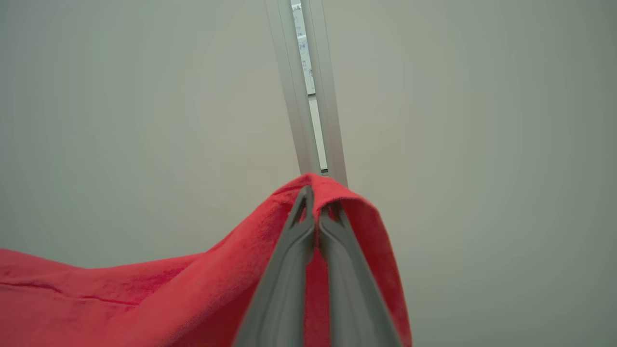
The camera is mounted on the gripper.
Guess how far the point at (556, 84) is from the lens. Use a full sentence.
Relative to the camera, the point at (556, 84) sits at a depth of 0.338 m.

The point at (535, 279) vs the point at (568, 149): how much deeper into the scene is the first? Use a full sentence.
Seen from the camera, the point at (535, 279) lies further off than the point at (568, 149) by about 0.062 m.

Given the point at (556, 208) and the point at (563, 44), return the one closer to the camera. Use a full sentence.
Checking the point at (556, 208) against the point at (563, 44), the one with less depth is the point at (563, 44).

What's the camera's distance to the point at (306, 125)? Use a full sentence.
The point at (306, 125) sits 0.401 m from the camera.

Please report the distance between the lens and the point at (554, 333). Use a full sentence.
Seen from the camera, the point at (554, 333) lies at a depth of 0.445 m.

